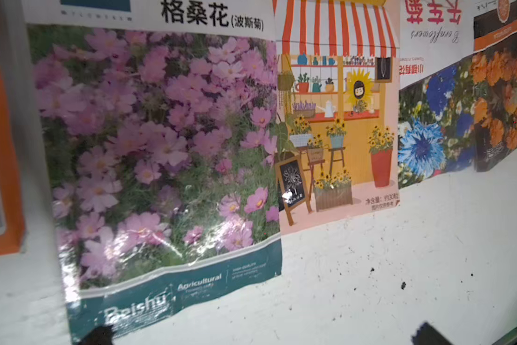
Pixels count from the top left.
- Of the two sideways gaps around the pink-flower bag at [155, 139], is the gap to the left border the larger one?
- no
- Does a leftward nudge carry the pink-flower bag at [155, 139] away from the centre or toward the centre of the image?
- away from the centre
